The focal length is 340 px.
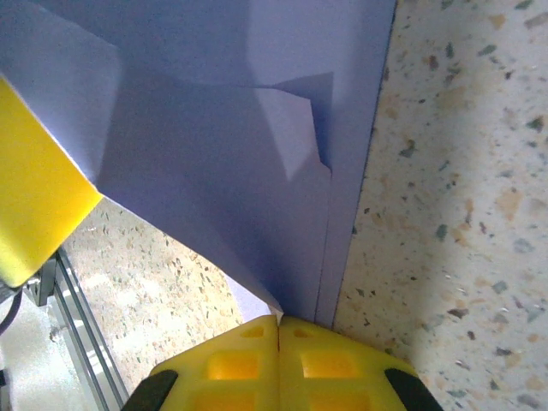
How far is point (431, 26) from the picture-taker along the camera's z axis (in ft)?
0.198

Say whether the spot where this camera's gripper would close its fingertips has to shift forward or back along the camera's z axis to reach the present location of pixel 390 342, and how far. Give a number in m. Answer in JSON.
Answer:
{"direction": "back", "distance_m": 0.020}

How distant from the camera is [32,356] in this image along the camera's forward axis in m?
0.372

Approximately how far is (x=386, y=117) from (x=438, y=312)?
40 mm

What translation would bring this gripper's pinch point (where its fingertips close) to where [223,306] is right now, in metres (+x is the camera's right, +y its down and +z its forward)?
(-0.019, -0.001, 0.021)

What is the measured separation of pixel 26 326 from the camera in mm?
379

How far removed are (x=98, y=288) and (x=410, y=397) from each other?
19.6 cm

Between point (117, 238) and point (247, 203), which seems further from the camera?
point (117, 238)

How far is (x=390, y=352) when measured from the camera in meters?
0.073

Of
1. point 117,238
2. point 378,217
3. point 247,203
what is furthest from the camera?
point 117,238

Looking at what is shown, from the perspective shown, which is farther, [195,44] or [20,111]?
[195,44]

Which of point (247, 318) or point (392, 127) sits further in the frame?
point (247, 318)

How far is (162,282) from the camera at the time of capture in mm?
143

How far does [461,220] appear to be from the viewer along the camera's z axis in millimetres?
61

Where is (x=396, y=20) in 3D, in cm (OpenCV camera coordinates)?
(2.4, -3.6, 6.4)

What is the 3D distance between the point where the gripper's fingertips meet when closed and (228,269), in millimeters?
24

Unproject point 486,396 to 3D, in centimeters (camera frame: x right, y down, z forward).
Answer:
(3.9, 3.4, 6.1)

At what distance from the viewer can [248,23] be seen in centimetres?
8.3

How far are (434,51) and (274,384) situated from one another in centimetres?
6.6

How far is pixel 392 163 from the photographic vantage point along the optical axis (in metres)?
0.068

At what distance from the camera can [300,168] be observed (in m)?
0.083

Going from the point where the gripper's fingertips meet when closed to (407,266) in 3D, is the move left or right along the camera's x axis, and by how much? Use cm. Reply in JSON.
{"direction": "right", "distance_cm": 2.6}

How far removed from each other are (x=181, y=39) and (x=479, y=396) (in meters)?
0.109

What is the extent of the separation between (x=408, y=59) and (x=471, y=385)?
63mm

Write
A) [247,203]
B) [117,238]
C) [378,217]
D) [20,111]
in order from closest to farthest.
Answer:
[20,111], [378,217], [247,203], [117,238]

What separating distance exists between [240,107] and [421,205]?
5.2 centimetres

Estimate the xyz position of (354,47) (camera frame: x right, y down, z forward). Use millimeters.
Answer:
(17, -34, 70)
